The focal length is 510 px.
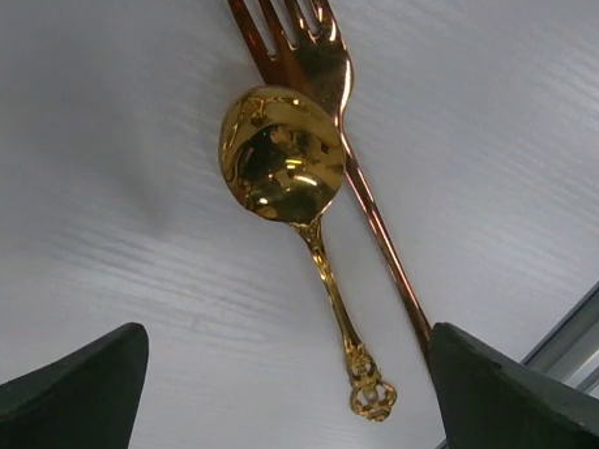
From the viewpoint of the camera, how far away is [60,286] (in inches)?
6.53

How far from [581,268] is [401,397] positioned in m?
0.09

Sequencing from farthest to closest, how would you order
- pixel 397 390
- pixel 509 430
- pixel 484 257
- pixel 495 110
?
pixel 397 390, pixel 484 257, pixel 495 110, pixel 509 430

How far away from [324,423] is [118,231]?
12.7cm

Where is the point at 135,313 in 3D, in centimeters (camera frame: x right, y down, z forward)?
(-5.7, 3.1, 17.6)

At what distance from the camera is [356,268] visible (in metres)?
0.18

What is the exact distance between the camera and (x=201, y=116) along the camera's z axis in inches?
5.73

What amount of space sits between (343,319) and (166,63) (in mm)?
106

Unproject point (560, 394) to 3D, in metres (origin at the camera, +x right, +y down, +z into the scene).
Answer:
(0.048, 0.031, 0.091)

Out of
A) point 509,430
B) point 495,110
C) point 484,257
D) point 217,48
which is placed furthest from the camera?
point 484,257

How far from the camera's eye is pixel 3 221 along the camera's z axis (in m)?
0.15

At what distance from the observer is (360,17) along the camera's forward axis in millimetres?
139

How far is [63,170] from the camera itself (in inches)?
5.79

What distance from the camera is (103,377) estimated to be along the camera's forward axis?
0.367 ft

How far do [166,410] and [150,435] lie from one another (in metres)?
0.02

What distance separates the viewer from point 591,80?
158mm

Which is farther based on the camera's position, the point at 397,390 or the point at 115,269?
the point at 397,390

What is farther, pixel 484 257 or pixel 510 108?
pixel 484 257

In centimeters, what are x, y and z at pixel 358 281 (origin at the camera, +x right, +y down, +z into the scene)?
(2.1, 2.1, 18.4)

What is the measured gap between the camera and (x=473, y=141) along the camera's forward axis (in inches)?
6.41

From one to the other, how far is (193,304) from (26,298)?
0.178 ft

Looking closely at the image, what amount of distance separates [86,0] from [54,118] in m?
0.03

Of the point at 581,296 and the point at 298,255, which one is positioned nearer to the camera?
the point at 298,255
